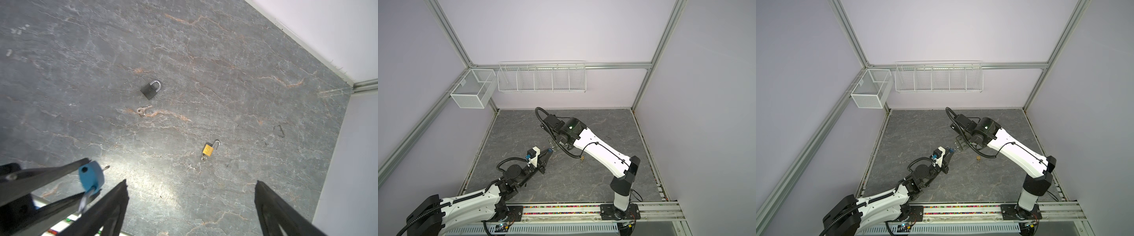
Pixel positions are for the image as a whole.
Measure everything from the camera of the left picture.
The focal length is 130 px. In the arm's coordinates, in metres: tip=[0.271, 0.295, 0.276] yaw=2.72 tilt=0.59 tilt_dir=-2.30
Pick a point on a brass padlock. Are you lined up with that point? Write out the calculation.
Brass padlock: pixel (208, 149)
Where the gripper would land: (170, 143)
Offset right in the picture ≈ 0.104 m
Offset up in the picture ≈ -0.017 m
Picture right, in the arm's axes = (cos(yaw), sin(yaw)) = (cos(2.72), sin(2.72)) = (-0.912, 0.409)
Picture up, in the arm's axes = (-sin(yaw), cos(yaw)) = (-0.409, -0.912)
Move = offset right × picture right + offset up × picture up = 0.104 × (-0.912, 0.409) + (-0.017) × (-0.409, -0.912) = (-0.088, 0.058) m
Target = tip + move = (0.271, 0.295) + (-0.088, 0.058) = (0.183, 0.353) m
Length of the move = √((-0.088)² + 0.058²) = 0.105 m
Lined up (within 0.02 m)? 0.105 ≥ 0.02, so no
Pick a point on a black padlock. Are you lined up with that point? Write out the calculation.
Black padlock: pixel (150, 90)
Where the gripper would land: (170, 143)
Offset right in the picture ≈ -0.051 m
Offset up in the picture ≈ 0.129 m
Picture right, in the arm's axes = (cos(yaw), sin(yaw)) = (cos(2.72), sin(2.72)) = (-0.912, 0.409)
Picture up, in the arm's axes = (-sin(yaw), cos(yaw)) = (-0.409, -0.912)
Move = offset right × picture right + offset up × picture up = -0.051 × (-0.912, 0.409) + 0.129 × (-0.409, -0.912) = (-0.006, -0.139) m
Target = tip + move = (0.271, 0.295) + (-0.006, -0.139) = (0.265, 0.156) m
Length of the move = √((-0.006)² + (-0.139)²) = 0.139 m
Lined up (within 0.02 m)? 0.139 ≥ 0.02, so no
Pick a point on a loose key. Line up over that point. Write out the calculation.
Loose key: pixel (143, 110)
Where the gripper would land: (170, 143)
Offset right in the picture ≈ -0.068 m
Offset up in the picture ≈ 0.081 m
Picture right, in the arm's axes = (cos(yaw), sin(yaw)) = (cos(2.72), sin(2.72)) = (-0.912, 0.409)
Picture up, in the arm's axes = (-sin(yaw), cos(yaw)) = (-0.409, -0.912)
Move = offset right × picture right + offset up × picture up = -0.068 × (-0.912, 0.409) + 0.081 × (-0.409, -0.912) = (0.029, -0.102) m
Target = tip + move = (0.271, 0.295) + (0.029, -0.102) = (0.300, 0.193) m
Length of the move = √(0.029² + (-0.102)²) = 0.106 m
Lined up to begin with (within 0.02 m)? 0.106 ≥ 0.02, so no
